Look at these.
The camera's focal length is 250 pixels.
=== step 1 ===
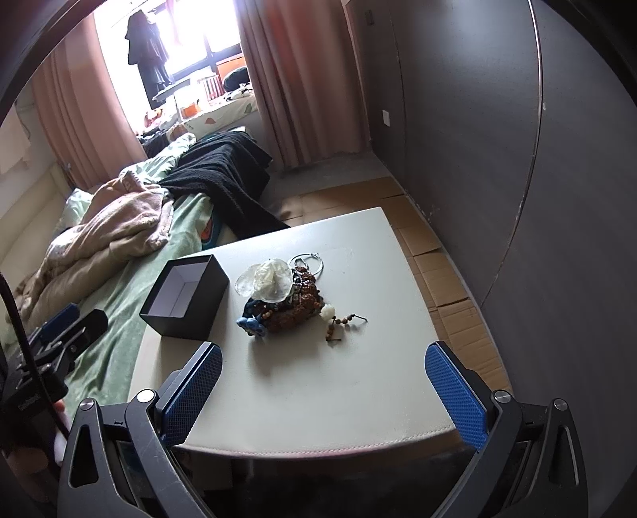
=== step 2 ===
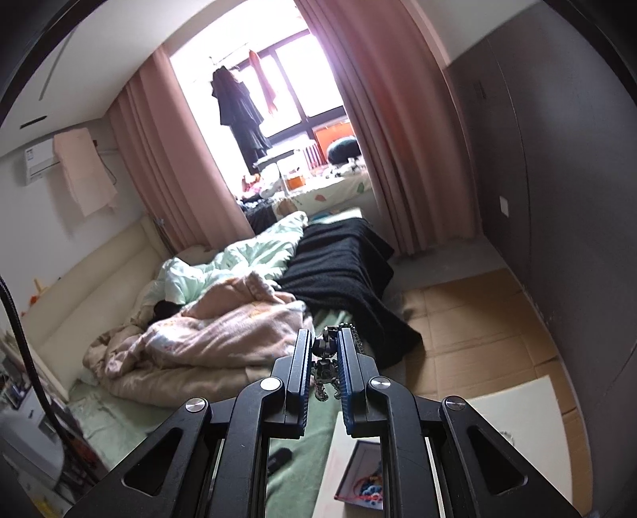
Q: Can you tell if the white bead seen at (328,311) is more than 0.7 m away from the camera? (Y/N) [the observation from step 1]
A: N.
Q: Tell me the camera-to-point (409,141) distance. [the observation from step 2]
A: 1.222 m.
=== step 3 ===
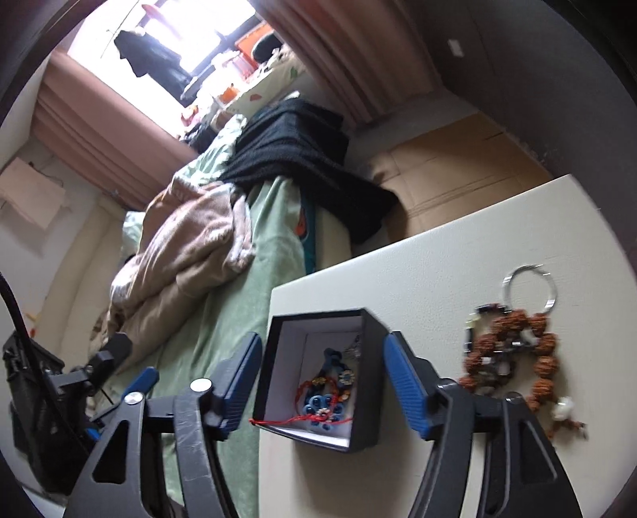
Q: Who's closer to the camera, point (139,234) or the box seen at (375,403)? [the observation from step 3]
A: The box seen at (375,403).
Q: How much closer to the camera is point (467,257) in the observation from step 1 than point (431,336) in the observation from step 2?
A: 0.309 m.
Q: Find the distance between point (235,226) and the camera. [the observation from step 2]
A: 1.792 m.
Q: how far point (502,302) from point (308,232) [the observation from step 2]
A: 1.090 m.
